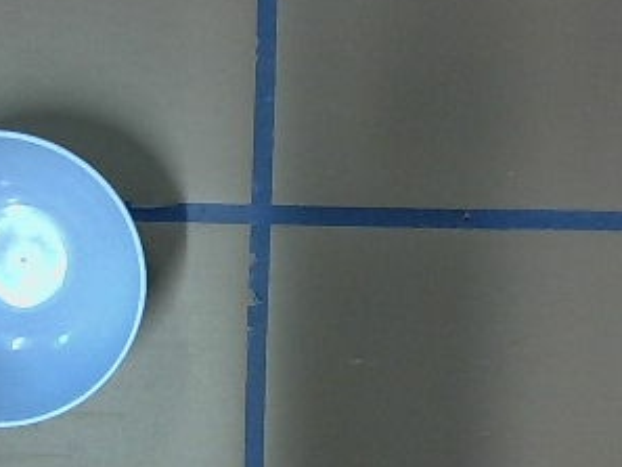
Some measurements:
the surface at 547,120 distance from viewpoint = 19.1 inches
sensor-to-surface at 537,38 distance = 18.8 inches
the surface at 455,95 depth (from camera) = 18.9 inches
the surface at 564,61 depth estimate = 18.9 inches
the surface at 468,19 camera range = 18.7 inches
the surface at 388,246 distance to camera = 19.3 inches
lens-to-surface at 208,453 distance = 19.7 inches
